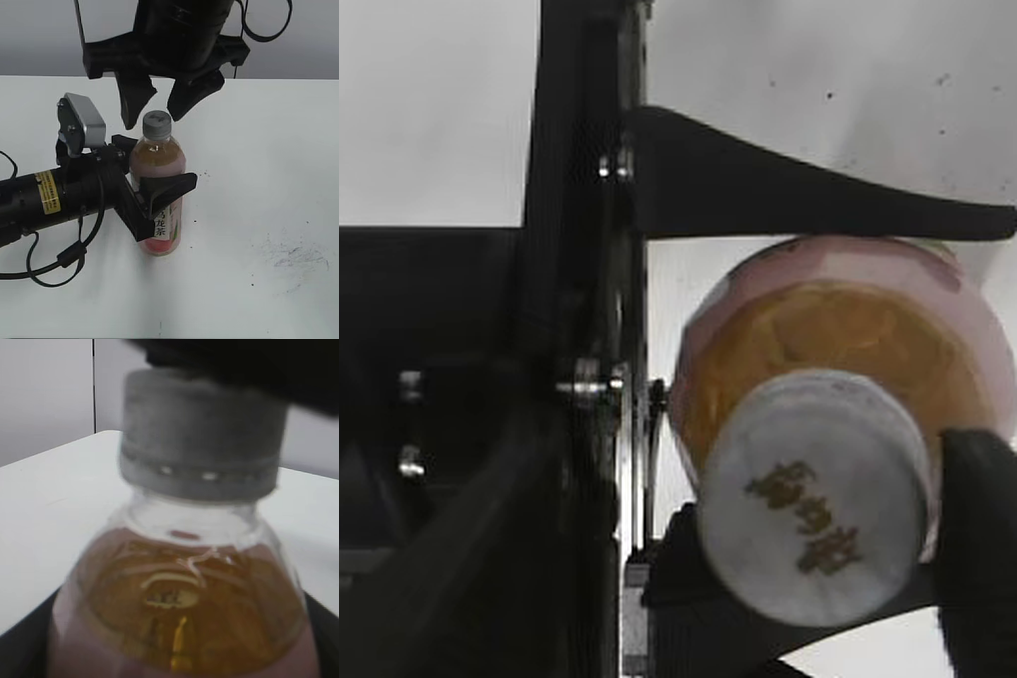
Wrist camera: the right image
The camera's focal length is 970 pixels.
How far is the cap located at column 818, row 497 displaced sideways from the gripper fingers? Maybe 0.3 inches to the right.
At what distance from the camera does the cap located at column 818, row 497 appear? It's about 4.6 inches away.
